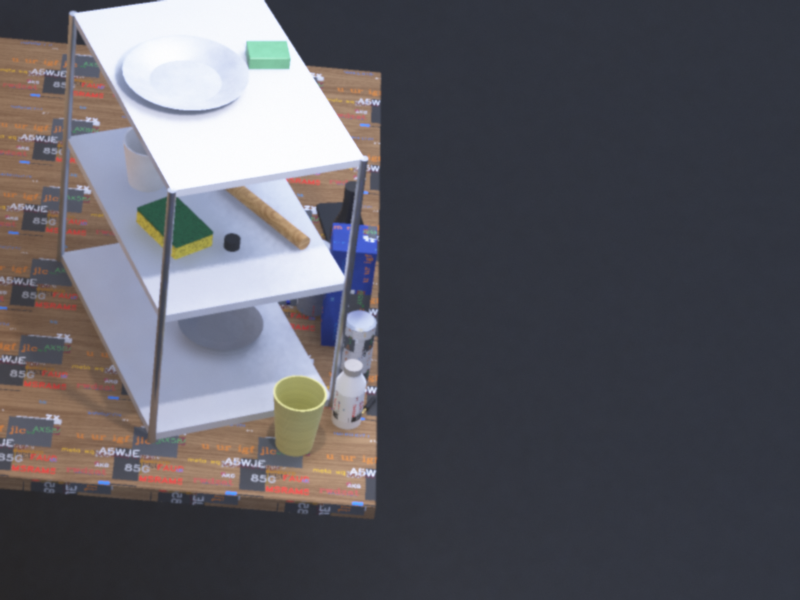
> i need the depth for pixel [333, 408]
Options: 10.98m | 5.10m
5.10m
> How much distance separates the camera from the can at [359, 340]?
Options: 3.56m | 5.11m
5.11m
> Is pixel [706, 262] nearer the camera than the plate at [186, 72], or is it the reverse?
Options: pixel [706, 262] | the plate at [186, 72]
the plate at [186, 72]
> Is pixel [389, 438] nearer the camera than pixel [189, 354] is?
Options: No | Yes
No
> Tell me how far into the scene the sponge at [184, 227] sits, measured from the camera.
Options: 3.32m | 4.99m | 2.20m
4.99m
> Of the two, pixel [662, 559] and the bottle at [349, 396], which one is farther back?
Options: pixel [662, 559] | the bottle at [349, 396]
pixel [662, 559]
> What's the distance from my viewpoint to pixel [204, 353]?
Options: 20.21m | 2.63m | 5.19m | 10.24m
5.19m
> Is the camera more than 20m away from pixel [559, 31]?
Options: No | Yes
No
